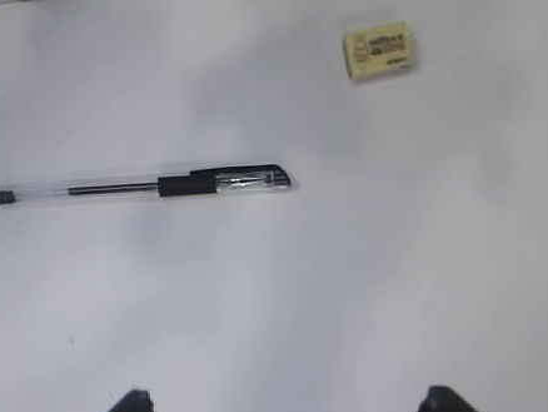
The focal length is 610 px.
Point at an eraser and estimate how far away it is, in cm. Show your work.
Pixel: (378, 49)
Opposite edges: (346, 59), (414, 42)
Apparent span = √((414 − 346)² + (59 − 42)²) = 70 px
True span ≈ 3.6 cm
Depth = focal length × true span ÷ apparent span = 610 × 3.6 ÷ 70 = 31.4 cm
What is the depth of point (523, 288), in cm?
33.0
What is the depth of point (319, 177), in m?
0.33
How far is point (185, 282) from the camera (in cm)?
32.4
